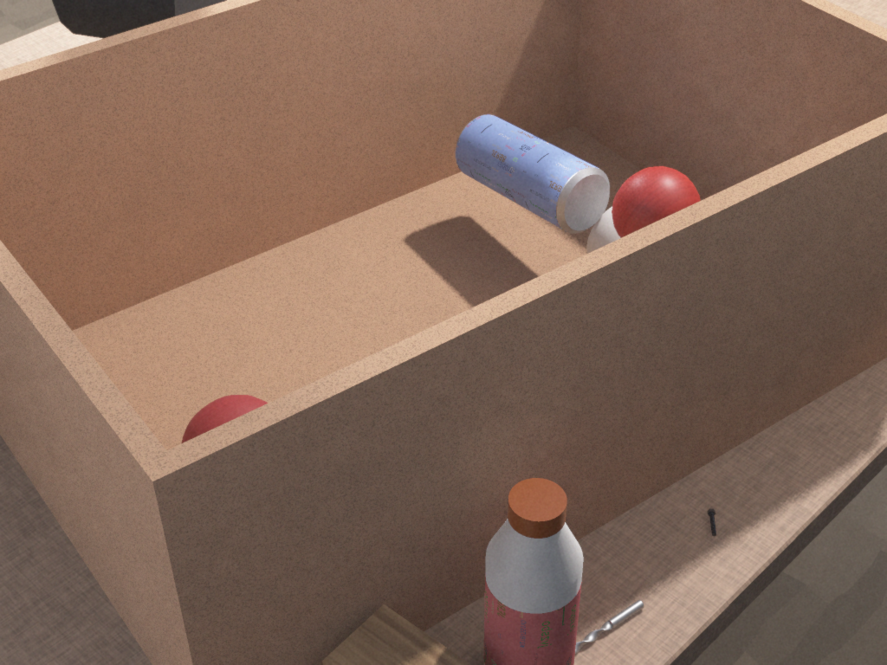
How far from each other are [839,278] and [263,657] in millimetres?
446

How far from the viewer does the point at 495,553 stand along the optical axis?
2.262 feet

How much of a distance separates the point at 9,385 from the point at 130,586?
16.1 cm

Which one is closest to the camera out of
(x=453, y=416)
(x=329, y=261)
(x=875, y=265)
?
(x=453, y=416)

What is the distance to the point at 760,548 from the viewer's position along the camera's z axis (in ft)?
2.741

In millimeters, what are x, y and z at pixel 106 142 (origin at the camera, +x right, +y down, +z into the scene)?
(-239, -135, 932)

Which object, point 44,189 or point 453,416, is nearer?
point 453,416

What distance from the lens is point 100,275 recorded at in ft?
3.250

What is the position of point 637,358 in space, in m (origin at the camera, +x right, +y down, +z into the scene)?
(0.114, 0.015, 0.769)

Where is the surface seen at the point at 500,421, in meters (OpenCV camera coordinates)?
(0.031, 0.049, 0.719)

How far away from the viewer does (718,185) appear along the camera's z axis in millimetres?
1089

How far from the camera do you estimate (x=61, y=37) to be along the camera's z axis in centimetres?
137.2

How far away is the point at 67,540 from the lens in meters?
0.845

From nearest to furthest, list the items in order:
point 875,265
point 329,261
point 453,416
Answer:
point 453,416 < point 875,265 < point 329,261

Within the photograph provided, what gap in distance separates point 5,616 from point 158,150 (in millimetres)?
351

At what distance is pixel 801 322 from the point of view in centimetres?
86.7

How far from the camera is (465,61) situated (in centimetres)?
109.8

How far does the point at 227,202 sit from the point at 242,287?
6.9cm

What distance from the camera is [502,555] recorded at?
683 millimetres

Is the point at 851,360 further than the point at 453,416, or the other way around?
the point at 851,360

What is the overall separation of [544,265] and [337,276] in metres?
0.167

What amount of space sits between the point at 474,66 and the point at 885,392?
0.429 meters
